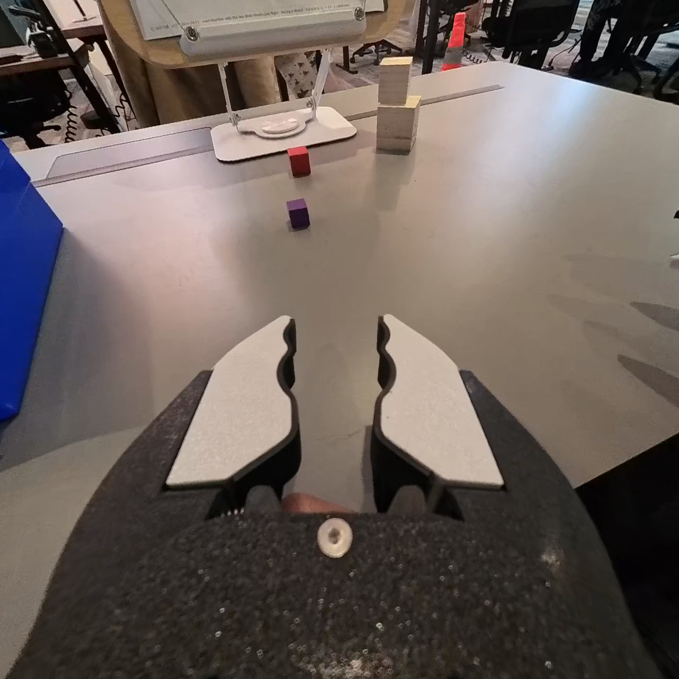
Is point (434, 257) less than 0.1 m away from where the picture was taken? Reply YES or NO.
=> NO
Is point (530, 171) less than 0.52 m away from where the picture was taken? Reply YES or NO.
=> YES
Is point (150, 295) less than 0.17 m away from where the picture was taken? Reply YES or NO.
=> NO
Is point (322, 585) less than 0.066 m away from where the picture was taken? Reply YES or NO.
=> YES
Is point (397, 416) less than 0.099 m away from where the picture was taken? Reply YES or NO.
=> YES
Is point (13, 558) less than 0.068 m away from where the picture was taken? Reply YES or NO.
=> NO
